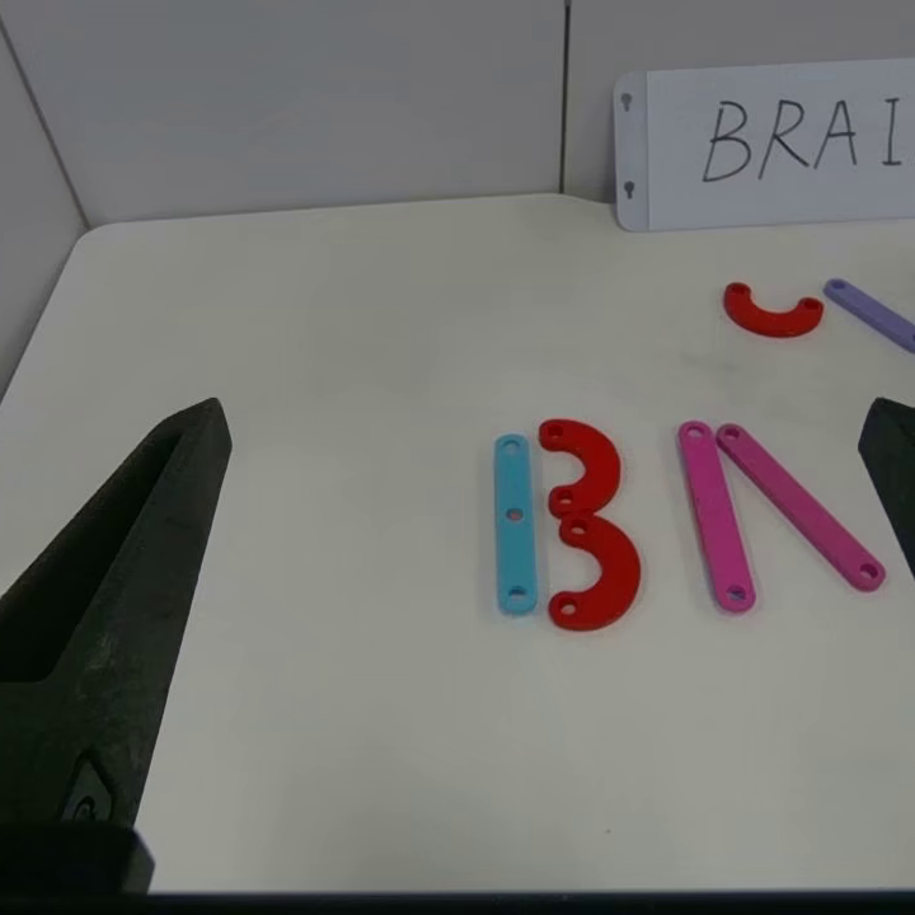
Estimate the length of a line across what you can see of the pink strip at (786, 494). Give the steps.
Real span ≈ 12.4 cm
Edges: (719, 427), (878, 587)
Span in the image = √((878 − 719)² + (587 − 427)²) = 226 px
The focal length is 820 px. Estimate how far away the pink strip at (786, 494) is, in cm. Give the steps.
Depth = focal length × real span / span in the image = 820 × 12.4 / 226 = 45.0 cm
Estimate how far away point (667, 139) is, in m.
0.607
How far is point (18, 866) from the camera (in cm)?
5.9
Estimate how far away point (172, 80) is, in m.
0.595
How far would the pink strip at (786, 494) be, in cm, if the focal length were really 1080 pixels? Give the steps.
Depth = focal length × real span / span in the image = 1080 × 12.4 / 226 = 59.3 cm
